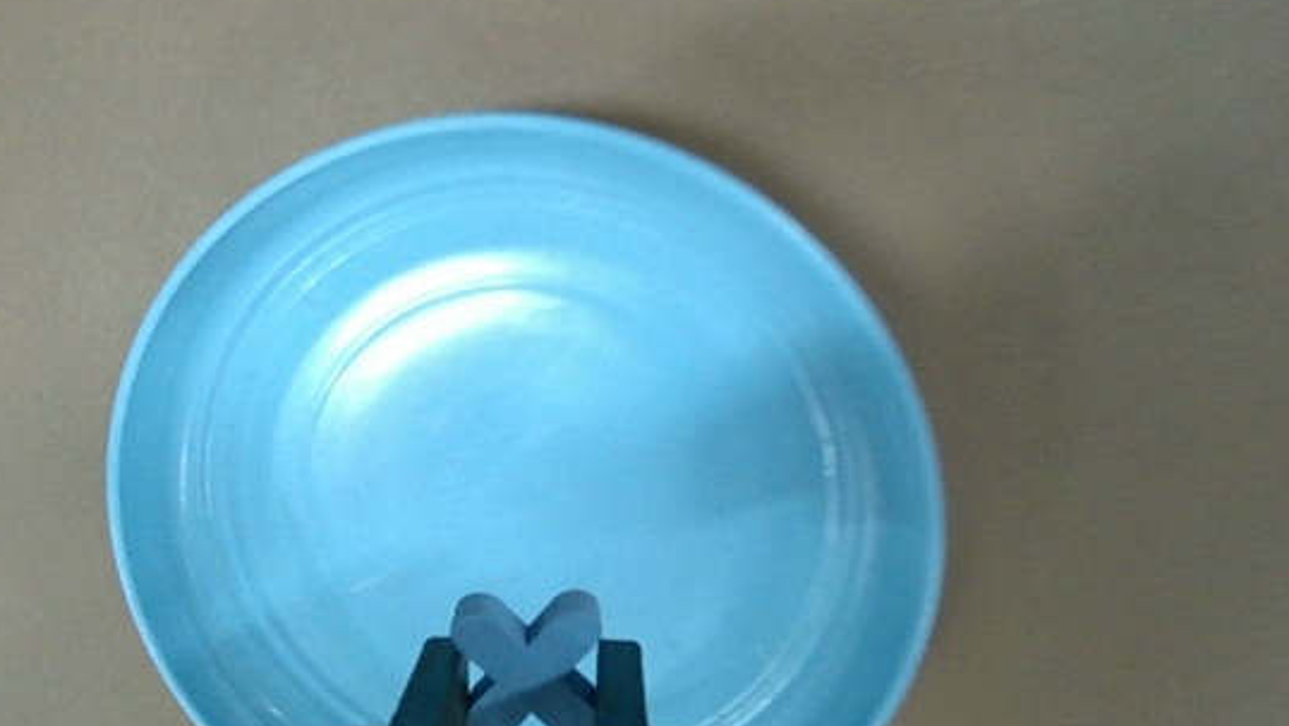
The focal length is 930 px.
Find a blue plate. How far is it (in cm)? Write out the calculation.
Location: (513, 355)
Edge pixels: (111, 447), (933, 451)
Size in pixels = sqrt((933 - 111)^2 + (451 - 447)^2) = 822 px
Physical size: about 19.1 cm
Depth = focal length * physical size / size in pixels = 930 * 19.1 / 822 = 21.6 cm
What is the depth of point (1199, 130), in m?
0.20
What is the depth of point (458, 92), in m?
0.22
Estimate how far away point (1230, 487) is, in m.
0.22
